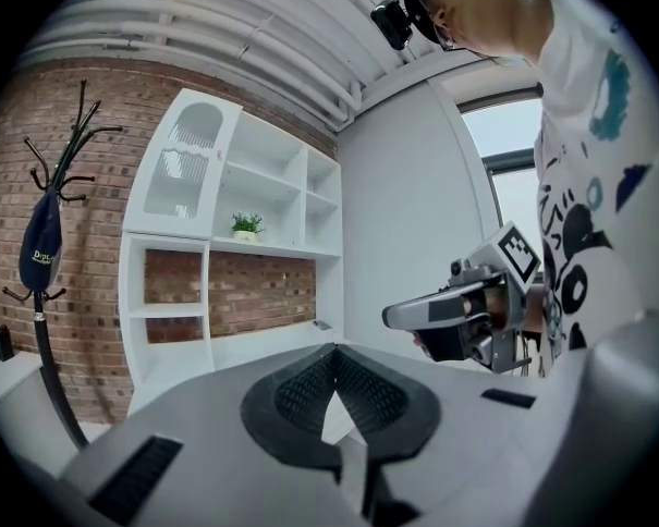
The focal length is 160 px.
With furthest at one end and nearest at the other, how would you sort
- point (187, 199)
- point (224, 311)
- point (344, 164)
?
1. point (344, 164)
2. point (224, 311)
3. point (187, 199)

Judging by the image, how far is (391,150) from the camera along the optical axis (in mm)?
1102

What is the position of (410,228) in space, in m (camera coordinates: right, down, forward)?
(0.528, -0.233, 1.001)

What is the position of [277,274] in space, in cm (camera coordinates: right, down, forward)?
(-33.1, 7.3, 101.5)

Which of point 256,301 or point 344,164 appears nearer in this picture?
point 256,301

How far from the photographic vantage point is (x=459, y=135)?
0.734m

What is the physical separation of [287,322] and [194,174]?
0.943 meters

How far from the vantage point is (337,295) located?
3.310 ft

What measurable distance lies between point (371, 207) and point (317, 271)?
64.9 centimetres

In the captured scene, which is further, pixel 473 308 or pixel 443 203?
pixel 443 203

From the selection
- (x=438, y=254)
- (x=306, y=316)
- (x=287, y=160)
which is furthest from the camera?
(x=306, y=316)

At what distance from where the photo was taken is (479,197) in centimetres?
69.2

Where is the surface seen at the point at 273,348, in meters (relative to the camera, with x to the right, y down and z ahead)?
(-0.298, 0.458, 0.803)

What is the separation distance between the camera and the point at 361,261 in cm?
126.4

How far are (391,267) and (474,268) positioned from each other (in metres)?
0.975

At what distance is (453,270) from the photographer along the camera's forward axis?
0.183 metres

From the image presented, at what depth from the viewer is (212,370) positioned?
18.23 inches

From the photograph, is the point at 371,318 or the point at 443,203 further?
the point at 371,318

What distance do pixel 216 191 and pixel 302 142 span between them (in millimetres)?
603

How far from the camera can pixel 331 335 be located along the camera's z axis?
3.206 ft

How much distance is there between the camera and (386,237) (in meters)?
1.122

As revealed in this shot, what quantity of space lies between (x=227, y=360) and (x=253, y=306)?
342 mm

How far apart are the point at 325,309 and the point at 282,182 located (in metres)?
0.803
